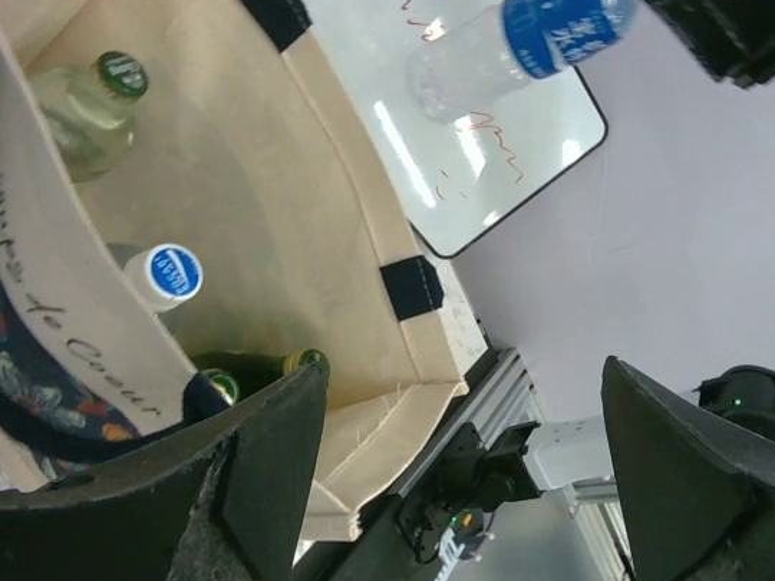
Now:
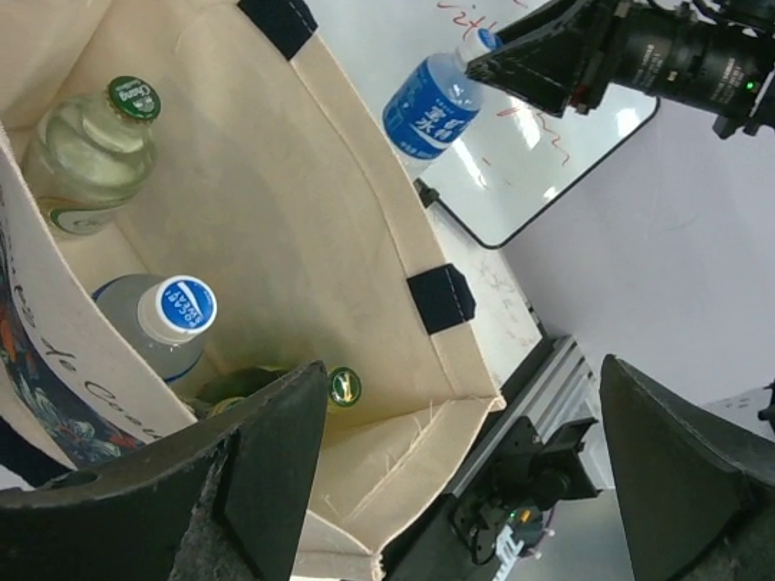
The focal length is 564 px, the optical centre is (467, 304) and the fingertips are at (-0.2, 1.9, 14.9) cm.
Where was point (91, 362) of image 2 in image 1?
[83, 317]
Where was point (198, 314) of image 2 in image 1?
[185, 282]
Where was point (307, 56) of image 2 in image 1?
[299, 50]
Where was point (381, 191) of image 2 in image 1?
[359, 184]
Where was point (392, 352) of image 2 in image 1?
[361, 338]
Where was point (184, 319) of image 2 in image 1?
[171, 285]
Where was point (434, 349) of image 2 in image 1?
[402, 335]
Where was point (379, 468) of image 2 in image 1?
[351, 441]
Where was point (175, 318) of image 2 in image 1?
[162, 284]
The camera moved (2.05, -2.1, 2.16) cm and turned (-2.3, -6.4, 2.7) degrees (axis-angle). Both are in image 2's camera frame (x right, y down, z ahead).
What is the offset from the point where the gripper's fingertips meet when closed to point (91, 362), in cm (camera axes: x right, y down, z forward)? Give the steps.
Match in image 1: (83, 317)
Lens distortion: small
With the camera's turn undone = (83, 317) rotated by (2.3, 6.4, -2.7) degrees = (170, 310)
Disparity in x = 170 − 91 = 79 px
Pixels from centre = 170 − 467 = -297 px
Depth = (focal length × move right − pixels from centre × move ahead) / disparity = (564 × 2.05 − (-297) × 2.16) / 79 = (1156.2 − (-641.52)) / 79 = 1797.72 / 79 = 22.8 cm
Right of the camera ≈ -15.4 cm
Down from the camera ≈ 2.3 cm
Offset = (right, down, depth) − fingertips = (-15.4, 2.3, 22.8) − (-0.2, 1.9, 14.9) = (-15.2, 0.4, 7.9) cm
Would closing now pinch that exact spot? no
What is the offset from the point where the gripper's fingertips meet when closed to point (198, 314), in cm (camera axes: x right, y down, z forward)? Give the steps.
Match in image 1: (185, 282)
Lens distortion: small
With the camera's turn undone = (185, 282) rotated by (2.3, 6.4, -2.7) degrees = (258, 272)
Disparity in x = 258 − 198 = 60 px
Pixels from centre = 258 − 467 = -209 px
Depth = (focal length × move right − pixels from centre × move ahead) / disparity = (564 × 2.05 − (-209) × 2.16) / 60 = (1156.2 − (-451.44)) / 60 = 1607.64 / 60 = 26.8 cm
Right of the camera = (x − centre x) × depth / focal length = (198 − 467) × 26.8 / 564 = -12.8 cm
Down from the camera = (y − centre y) × depth / focal length = (314 − 304) × 26.8 / 564 = 0.5 cm
Offset = (right, down, depth) − fingertips = (-12.8, 0.5, 26.8) − (-0.2, 1.9, 14.9) = (-12.6, -1.4, 11.9) cm
Would closing now pinch that exact spot? no
